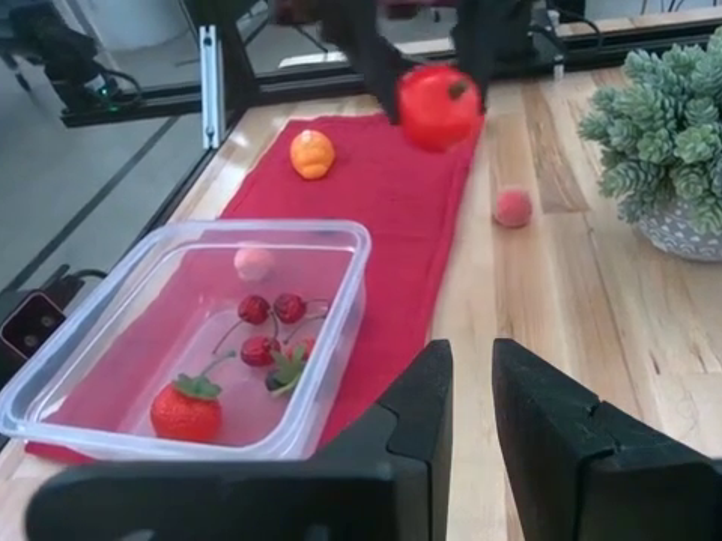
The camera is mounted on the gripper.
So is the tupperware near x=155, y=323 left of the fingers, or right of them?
left
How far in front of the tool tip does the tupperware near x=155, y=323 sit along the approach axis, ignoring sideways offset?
about 20.6cm
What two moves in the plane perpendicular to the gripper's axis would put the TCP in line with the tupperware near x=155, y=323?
19.8cm left; 9.6cm down
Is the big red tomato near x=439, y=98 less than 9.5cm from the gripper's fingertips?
no
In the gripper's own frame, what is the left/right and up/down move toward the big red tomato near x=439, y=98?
0.2cm left; 5.1cm up
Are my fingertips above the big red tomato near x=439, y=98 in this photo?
no
